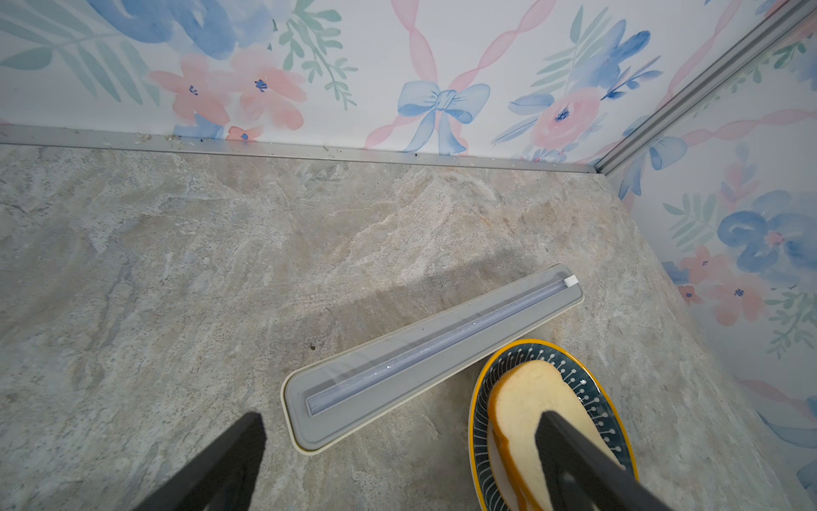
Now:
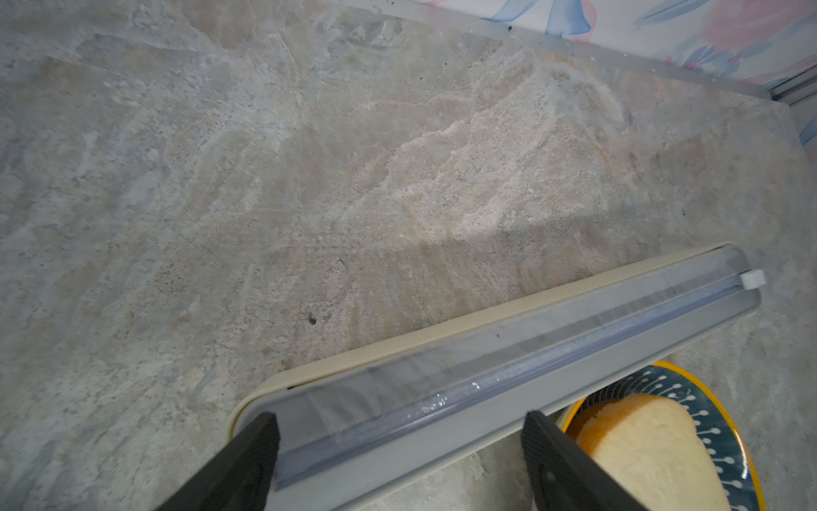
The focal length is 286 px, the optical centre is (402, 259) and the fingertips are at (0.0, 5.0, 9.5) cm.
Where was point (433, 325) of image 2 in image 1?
[388, 333]
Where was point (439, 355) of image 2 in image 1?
[392, 342]
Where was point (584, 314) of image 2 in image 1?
[471, 312]
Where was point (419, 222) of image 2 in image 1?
[373, 278]
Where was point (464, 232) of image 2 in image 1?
[403, 281]
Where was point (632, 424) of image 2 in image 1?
[519, 377]
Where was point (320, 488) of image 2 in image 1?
[334, 413]
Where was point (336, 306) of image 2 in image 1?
[327, 337]
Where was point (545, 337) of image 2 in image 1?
[450, 327]
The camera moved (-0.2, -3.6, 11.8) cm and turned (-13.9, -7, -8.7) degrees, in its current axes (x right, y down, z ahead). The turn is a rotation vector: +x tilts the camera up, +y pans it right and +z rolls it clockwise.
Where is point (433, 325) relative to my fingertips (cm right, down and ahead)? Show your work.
Same point in image 1: (388, 333)
Lens distortion: small
Without the rotation = (388, 333) rotated by (13.9, 7, 8.7) degrees = (417, 262)
Parallax in y = 262 - 325 = -63 px
Pixels from centre = 262 - 259 = 3 px
Depth = (focal length * move down - pixels from centre * move ahead) / parallax = (286 * (-3.6) - 3 * 11.8) / (-63) = (-1029.6 - 35.4) / (-63) = -1065 / (-63) = 16.9 cm
Right of the camera: about 1.8 cm
Down from the camera: about 3.7 cm
Offset = (right, down, depth) - fingertips = (1.8, 3.7, 16.9) - (0.0, 5.0, 9.5) = (1.8, -1.3, 7.4) cm
If I closed now, would that point be between the fingertips? no
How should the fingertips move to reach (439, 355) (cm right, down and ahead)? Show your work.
Same point in image 1: (392, 342)
Lens distortion: small
Without the rotation = (392, 342) rotated by (13.9, 7, 8.7) degrees = (420, 271)
Parallax in y = 271 - 355 = -84 px
Pixels from centre = 271 - 259 = 12 px
Depth = (focal length * move down - pixels from centre * move ahead) / parallax = (286 * (-3.6) - 12 * 11.8) / (-84) = (-1029.6 - 141.6) / (-84) = -1171.2 / (-84) = 13.9 cm
Right of the camera: about 1.8 cm
Down from the camera: about 4.4 cm
Offset = (right, down, depth) - fingertips = (1.8, 4.4, 13.9) - (0.0, 5.0, 9.5) = (1.8, -0.6, 4.4) cm
If I closed now, would that point be between the fingertips? no
